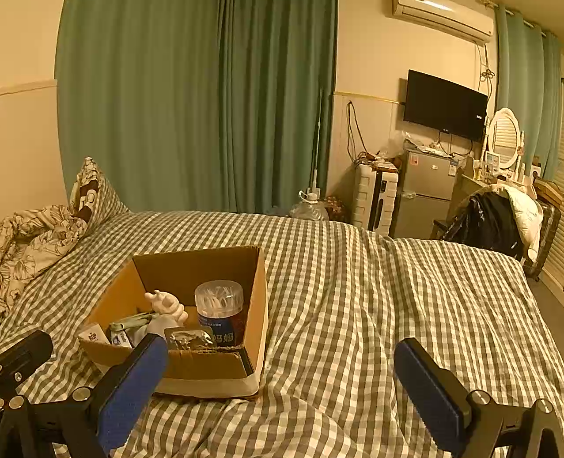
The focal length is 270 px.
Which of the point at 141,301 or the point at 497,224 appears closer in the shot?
the point at 141,301

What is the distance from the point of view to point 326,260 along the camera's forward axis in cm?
53.9

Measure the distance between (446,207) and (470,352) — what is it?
1696 mm

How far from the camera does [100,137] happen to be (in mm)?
928

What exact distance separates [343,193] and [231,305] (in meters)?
2.046

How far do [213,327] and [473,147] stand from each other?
7.900ft

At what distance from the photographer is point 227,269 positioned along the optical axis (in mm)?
403

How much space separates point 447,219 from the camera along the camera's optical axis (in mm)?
1745

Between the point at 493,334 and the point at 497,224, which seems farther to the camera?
the point at 497,224

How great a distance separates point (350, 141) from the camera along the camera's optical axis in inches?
81.41

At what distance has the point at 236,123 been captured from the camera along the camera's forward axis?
2.181m

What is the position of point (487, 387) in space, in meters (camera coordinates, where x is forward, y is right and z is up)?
(0.270, 0.315, -0.228)

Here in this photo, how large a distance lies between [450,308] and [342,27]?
7.250ft

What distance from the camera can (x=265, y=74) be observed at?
198.7 centimetres

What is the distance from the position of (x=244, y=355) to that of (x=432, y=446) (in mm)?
249

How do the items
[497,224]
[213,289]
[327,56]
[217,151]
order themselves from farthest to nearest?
[217,151], [327,56], [497,224], [213,289]

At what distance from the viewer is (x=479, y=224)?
3.441 ft

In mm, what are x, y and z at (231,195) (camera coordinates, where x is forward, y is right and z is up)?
(2396, -447, 303)

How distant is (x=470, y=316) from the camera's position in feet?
1.262

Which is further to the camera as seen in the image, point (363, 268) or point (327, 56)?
point (327, 56)

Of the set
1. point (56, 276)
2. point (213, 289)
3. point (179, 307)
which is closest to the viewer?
point (213, 289)

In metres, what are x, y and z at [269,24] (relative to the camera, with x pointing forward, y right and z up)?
(1.806, -0.104, 1.725)

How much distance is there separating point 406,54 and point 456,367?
2.230 meters
